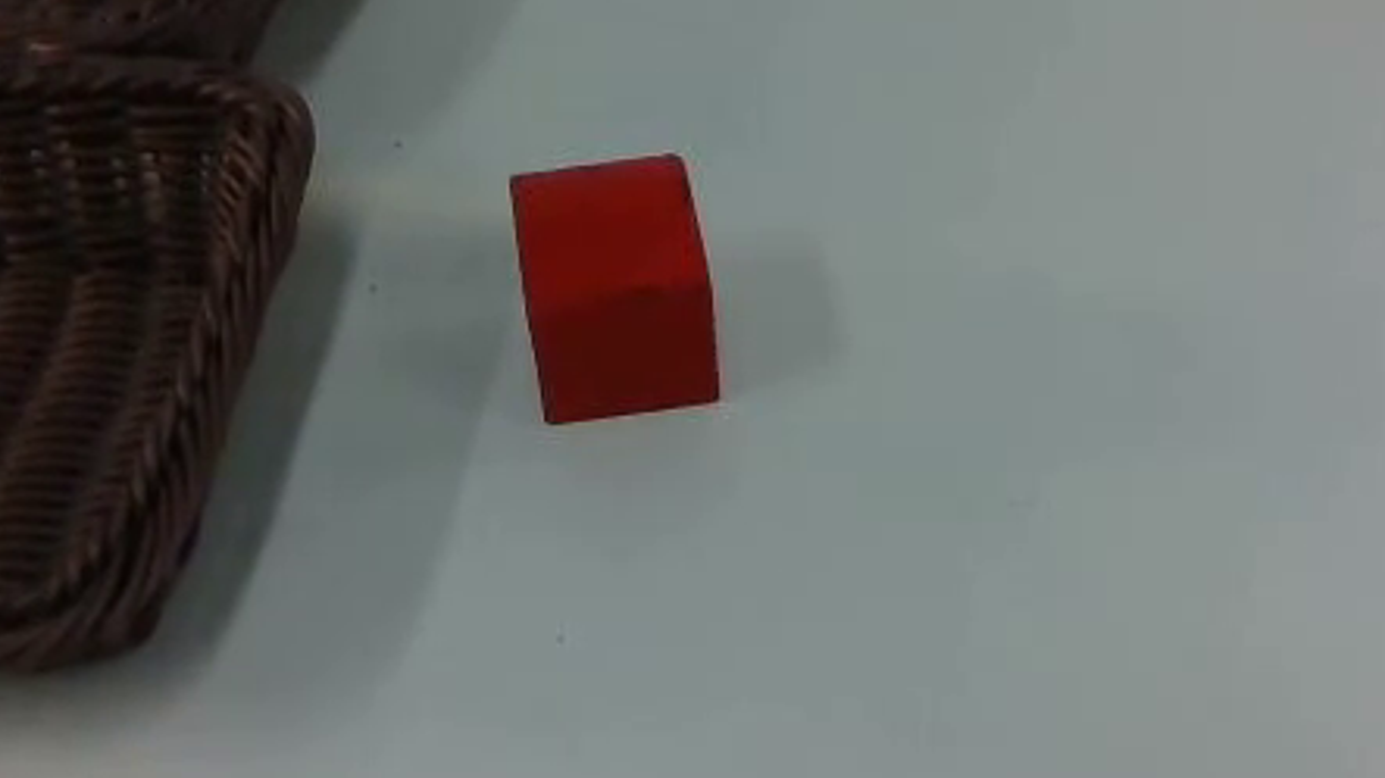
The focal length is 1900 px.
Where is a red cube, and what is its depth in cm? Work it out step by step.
Pixel: (617, 285)
Edge pixels: (599, 162), (636, 413)
Size in the image = sqrt((636 - 599)**2 + (413 - 162)**2) = 254 px
True size ~ 6.7 cm
Distance = focal length * true size / size in the image = 1900 * 6.7 / 254 = 50.1 cm
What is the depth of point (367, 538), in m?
0.495
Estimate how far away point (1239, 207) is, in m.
0.556
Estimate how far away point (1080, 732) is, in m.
0.444
